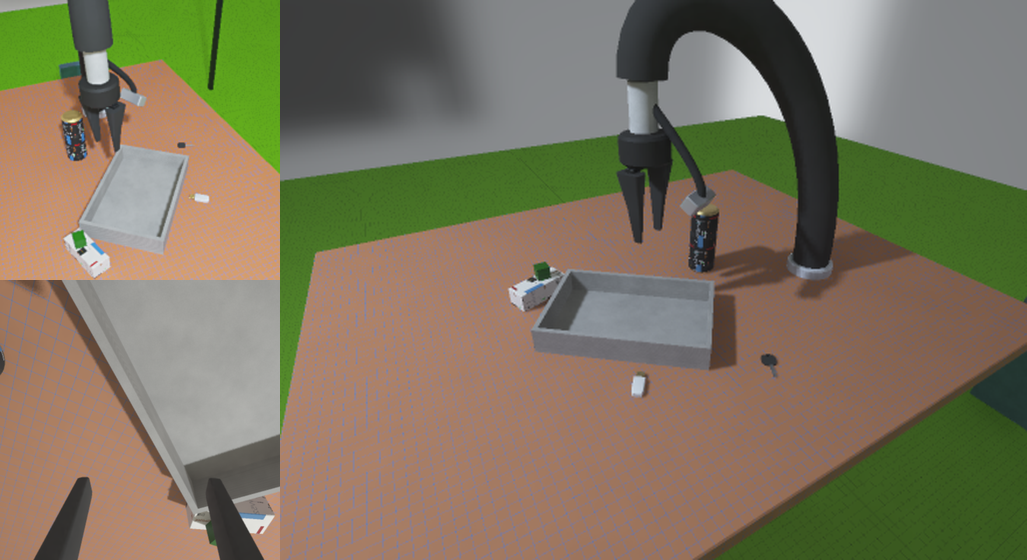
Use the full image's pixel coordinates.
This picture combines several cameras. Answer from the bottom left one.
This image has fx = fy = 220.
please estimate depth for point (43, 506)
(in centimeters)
32.3 centimeters
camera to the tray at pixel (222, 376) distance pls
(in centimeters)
20.8 centimeters
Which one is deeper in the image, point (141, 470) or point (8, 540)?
Point (8, 540)
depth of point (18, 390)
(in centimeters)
22.6 centimeters
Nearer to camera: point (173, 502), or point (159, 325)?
Point (159, 325)
